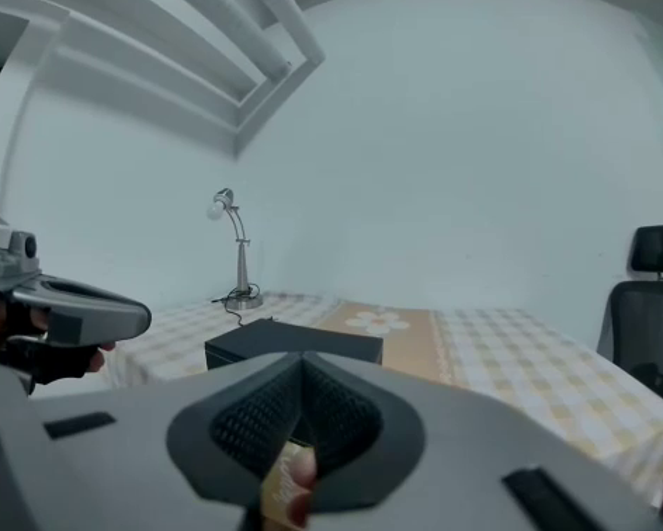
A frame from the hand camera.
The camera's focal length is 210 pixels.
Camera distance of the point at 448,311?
~67.3 centimeters
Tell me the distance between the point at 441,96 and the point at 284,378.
~98.0 centimeters
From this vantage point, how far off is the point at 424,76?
~63.4 centimeters
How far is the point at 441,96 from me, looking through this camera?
~62.7 centimeters
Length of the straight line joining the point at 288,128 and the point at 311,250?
~58.8 centimeters
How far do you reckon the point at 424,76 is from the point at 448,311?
~88.8 centimeters
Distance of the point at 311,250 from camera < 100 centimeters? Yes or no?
yes
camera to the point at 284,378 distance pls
~8.7 centimeters
